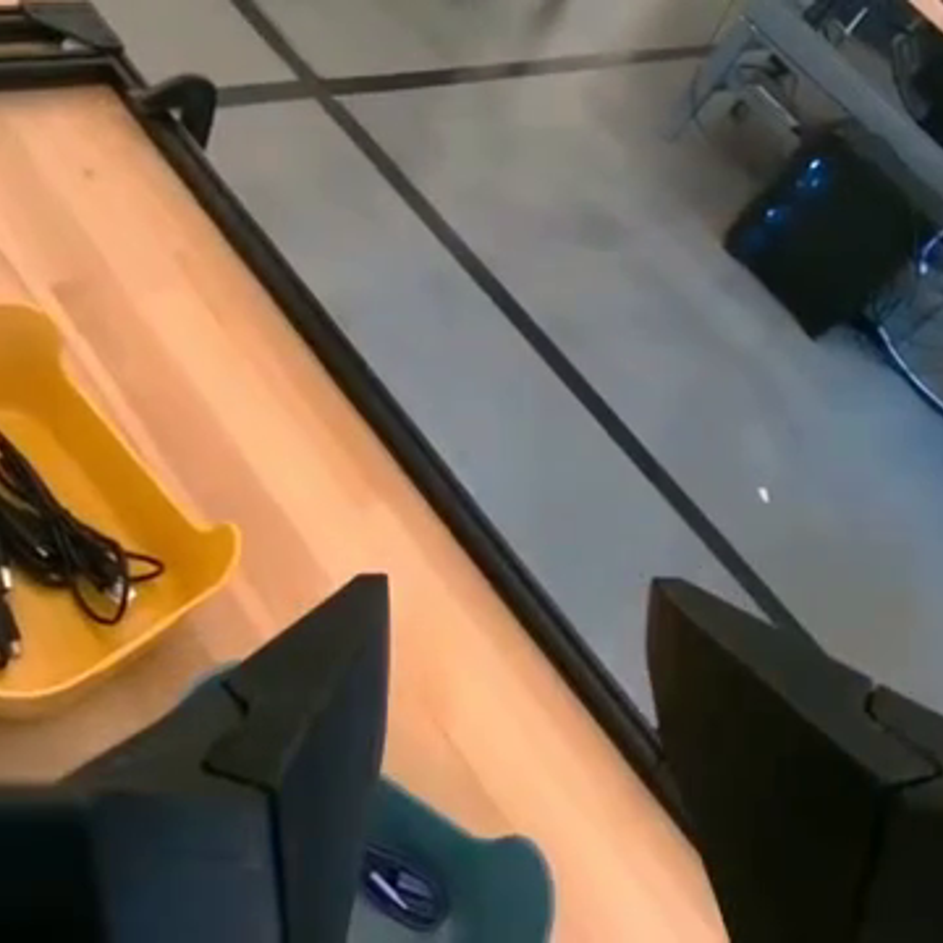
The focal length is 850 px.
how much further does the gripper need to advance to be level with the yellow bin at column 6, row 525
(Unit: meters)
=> ~0.316m
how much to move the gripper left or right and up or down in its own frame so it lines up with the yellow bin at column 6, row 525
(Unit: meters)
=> 0.246m to the left and 0.132m down
